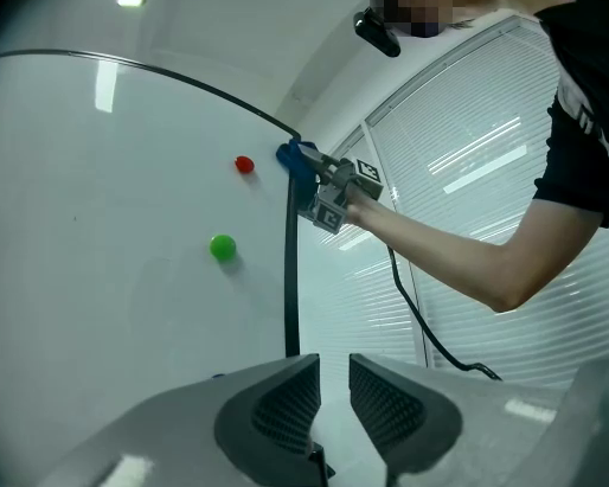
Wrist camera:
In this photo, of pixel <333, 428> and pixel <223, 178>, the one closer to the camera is pixel <223, 178>.
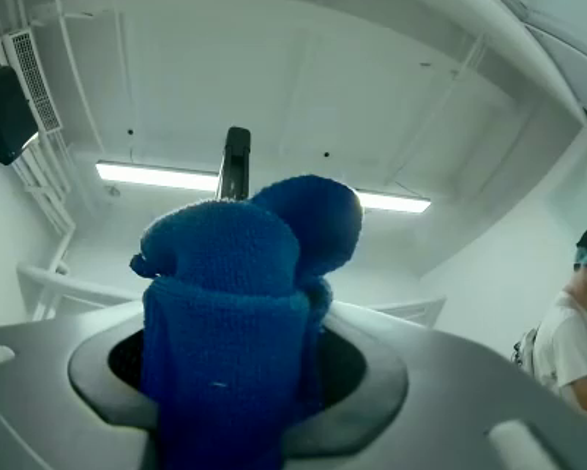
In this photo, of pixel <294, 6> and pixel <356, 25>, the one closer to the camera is pixel <294, 6>.
